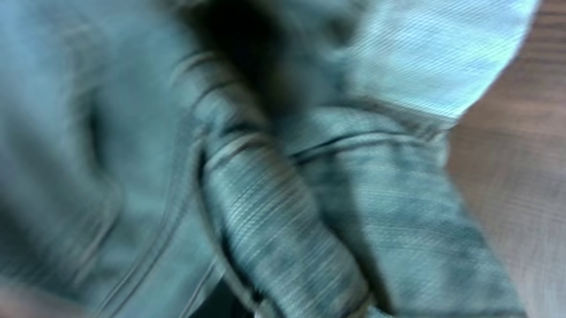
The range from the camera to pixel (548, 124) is 9.2 cm.
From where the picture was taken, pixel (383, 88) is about 9.6 cm away.
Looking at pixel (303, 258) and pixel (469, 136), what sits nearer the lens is pixel (303, 258).
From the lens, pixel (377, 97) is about 9.7 cm away.
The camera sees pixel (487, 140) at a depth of 10.0 cm.
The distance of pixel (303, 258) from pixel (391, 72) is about 6.4 cm.
